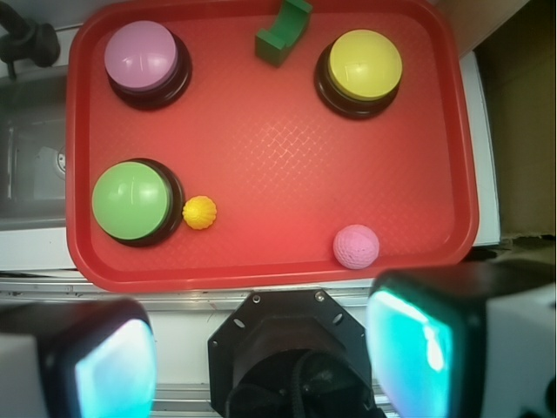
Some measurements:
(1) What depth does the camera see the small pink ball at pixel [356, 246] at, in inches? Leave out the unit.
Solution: 10.3
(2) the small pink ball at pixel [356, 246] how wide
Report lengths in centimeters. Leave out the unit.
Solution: 4.3
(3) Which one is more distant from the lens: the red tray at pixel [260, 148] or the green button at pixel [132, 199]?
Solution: red tray
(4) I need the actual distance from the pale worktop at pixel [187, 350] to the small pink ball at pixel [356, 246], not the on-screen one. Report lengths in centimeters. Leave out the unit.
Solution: 19.8
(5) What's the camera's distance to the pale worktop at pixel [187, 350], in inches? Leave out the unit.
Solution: 11.4
